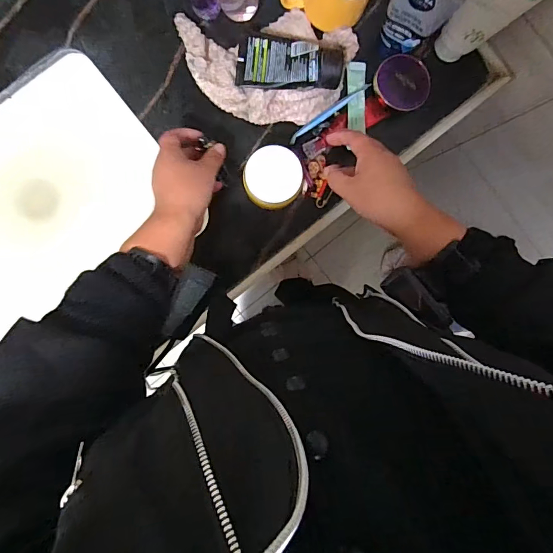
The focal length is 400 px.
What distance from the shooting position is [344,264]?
1319 millimetres

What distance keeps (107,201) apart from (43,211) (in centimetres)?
9.8

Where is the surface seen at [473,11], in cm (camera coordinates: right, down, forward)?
(22.4, -30.2, 42.9)

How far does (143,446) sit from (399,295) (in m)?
0.27

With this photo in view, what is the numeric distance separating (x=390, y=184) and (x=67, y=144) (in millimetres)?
530

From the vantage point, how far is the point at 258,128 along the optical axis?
20.47 inches

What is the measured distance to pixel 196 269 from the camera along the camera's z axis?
37.5 cm

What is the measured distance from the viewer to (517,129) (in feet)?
1.94

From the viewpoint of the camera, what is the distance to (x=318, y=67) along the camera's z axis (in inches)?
18.12

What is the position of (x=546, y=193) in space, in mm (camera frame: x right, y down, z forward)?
(452, -142, 658)

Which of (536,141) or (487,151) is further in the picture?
(487,151)

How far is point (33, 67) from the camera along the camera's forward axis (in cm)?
50.6

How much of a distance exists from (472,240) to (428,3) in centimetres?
26.7

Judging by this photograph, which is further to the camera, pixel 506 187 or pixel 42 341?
pixel 506 187

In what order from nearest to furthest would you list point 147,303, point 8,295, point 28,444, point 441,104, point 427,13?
point 28,444 < point 147,303 < point 427,13 < point 441,104 < point 8,295

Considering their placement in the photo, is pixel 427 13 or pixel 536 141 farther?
pixel 536 141

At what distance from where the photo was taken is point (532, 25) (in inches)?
17.69

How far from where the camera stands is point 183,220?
0.39 m

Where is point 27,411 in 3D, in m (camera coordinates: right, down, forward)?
(-0.162, 0.086, 0.273)

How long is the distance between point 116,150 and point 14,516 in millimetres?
581

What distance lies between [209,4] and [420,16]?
25.8 centimetres

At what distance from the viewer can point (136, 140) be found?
0.68 m

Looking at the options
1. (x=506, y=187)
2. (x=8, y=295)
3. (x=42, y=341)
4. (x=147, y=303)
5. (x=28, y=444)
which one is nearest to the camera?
(x=28, y=444)
